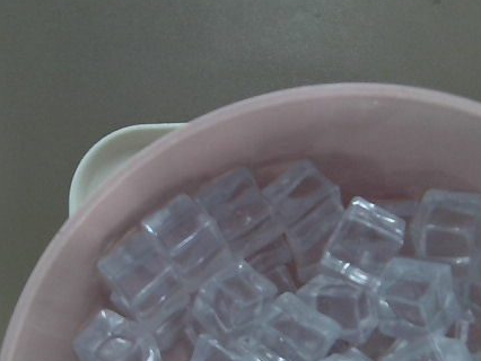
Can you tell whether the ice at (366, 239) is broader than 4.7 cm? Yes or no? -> No.
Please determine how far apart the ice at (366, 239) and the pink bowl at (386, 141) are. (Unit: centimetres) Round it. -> 3 cm.
